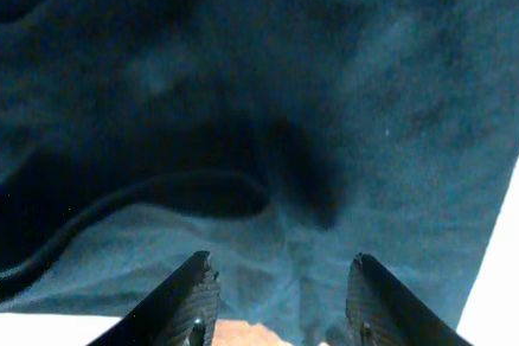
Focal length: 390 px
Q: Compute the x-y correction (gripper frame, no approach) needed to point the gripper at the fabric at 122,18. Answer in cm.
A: The gripper should go 3.8 centimetres to the left and 5.8 centimetres up.
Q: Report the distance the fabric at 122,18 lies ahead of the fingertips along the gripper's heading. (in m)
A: 0.022 metres from the fingertips.
